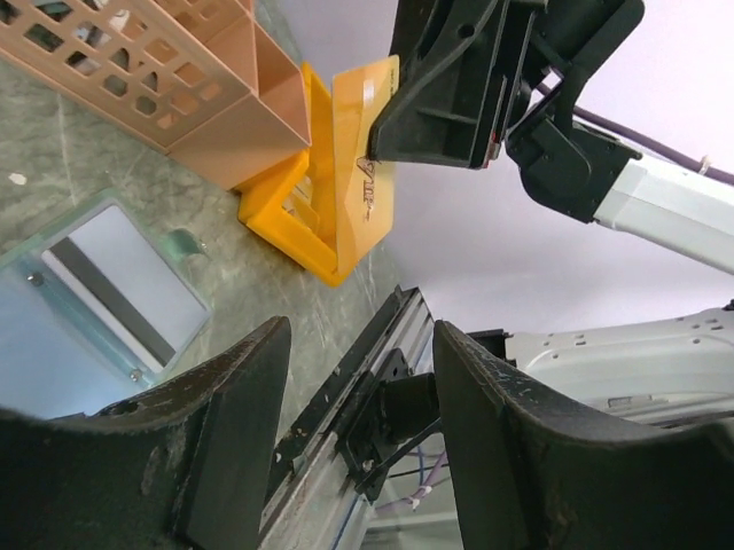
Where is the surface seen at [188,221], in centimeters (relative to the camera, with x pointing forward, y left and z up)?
(33.0, 13.1, 4.2)

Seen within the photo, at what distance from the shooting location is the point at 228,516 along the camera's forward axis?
0.086 metres

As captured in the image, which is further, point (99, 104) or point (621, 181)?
point (621, 181)

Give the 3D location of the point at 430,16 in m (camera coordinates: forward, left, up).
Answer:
(0.220, -0.032, 0.129)

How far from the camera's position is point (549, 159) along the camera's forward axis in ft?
0.992

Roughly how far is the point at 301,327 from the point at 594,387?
265mm

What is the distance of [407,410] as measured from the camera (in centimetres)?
45.3

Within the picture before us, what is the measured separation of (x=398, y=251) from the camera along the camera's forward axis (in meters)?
0.745

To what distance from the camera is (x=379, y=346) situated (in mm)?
557

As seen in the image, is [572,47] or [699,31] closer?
[572,47]

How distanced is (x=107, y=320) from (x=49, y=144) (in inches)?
4.29

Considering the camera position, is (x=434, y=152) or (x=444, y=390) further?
(x=434, y=152)

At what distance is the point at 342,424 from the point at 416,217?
39.0cm

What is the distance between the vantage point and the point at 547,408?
0.251ft

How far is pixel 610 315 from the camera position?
67.2 cm

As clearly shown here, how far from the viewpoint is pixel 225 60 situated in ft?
1.067

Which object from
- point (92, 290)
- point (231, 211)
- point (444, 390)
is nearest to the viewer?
point (444, 390)

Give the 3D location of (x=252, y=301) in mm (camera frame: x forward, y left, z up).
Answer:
(365, 92, -20)

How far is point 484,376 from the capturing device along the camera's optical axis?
0.318ft

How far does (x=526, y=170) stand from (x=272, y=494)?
0.298m

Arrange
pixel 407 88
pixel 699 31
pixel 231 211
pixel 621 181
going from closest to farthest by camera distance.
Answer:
pixel 407 88, pixel 621 181, pixel 231 211, pixel 699 31

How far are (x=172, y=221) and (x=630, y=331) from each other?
38.2 cm

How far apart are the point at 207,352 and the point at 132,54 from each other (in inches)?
7.41
